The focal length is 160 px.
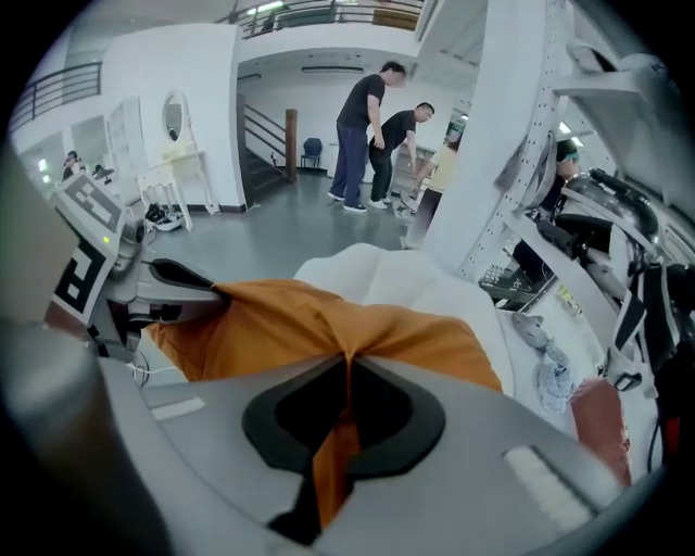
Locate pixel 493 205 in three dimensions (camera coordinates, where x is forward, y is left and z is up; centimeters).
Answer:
(39.7, -44.9, 21.5)

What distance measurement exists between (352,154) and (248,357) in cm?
192.6

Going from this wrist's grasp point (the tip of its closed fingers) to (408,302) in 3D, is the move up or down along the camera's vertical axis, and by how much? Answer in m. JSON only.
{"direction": "down", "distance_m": 0.040}

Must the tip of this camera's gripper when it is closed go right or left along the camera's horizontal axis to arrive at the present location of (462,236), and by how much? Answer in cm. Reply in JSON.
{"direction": "right", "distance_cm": 41.1}

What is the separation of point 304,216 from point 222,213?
1040 millimetres

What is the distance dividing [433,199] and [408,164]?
234.6 centimetres

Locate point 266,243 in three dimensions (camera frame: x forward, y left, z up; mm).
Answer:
(1298, 718, 260)

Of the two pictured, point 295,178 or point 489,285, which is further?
point 295,178

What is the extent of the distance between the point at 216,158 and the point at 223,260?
1149mm

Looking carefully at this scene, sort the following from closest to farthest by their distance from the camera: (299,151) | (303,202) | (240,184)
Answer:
(240,184), (303,202), (299,151)

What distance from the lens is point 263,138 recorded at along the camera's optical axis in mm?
2183

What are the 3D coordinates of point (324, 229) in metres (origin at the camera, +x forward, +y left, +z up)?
(1.569, 0.262, 0.439)

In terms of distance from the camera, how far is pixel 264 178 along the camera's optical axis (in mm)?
2211

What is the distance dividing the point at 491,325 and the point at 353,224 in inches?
63.46

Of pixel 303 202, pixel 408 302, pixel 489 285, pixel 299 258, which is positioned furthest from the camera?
pixel 303 202

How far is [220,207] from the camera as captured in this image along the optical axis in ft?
5.16

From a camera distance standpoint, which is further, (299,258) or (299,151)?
(299,151)

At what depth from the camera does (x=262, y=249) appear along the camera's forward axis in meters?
1.24

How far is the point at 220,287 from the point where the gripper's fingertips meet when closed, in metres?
0.15

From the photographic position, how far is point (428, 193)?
4.323 feet

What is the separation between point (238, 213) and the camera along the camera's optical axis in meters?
1.62

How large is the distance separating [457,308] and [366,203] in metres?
2.27

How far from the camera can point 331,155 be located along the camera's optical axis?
296.9 cm

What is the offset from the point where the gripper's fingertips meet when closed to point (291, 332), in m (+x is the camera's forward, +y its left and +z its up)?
(0.022, 0.042, 0.004)

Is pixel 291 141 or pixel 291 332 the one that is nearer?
pixel 291 332

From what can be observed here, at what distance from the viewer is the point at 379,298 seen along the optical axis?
59.4 centimetres

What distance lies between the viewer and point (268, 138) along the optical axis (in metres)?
2.31
